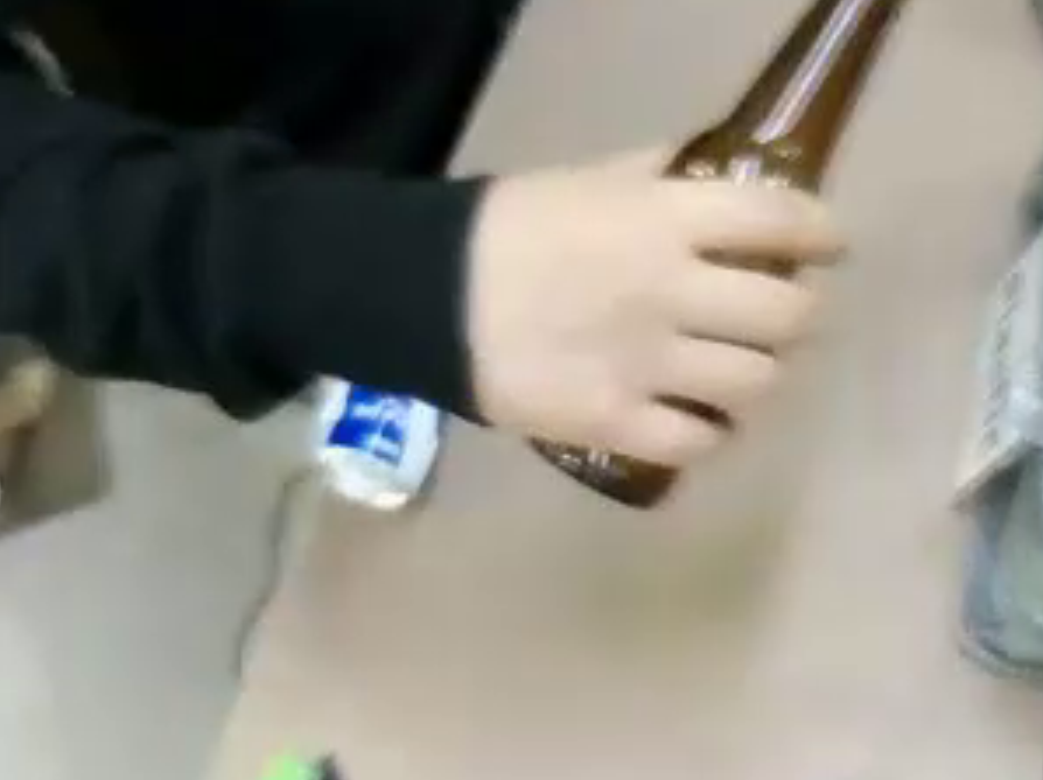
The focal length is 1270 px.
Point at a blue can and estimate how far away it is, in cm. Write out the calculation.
Position in the image: (372, 442)
Edges: (317, 434), (436, 464)
Size in the image = sqrt((436 - 317)^2 + (464 - 434)^2) = 123 px
Physical size: about 5.6 cm
Depth = focal length * physical size / size in the image = 1270 * 5.6 / 123 = 57.8 cm
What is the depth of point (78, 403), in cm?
174.6
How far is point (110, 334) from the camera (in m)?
0.435
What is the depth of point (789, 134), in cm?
41.6
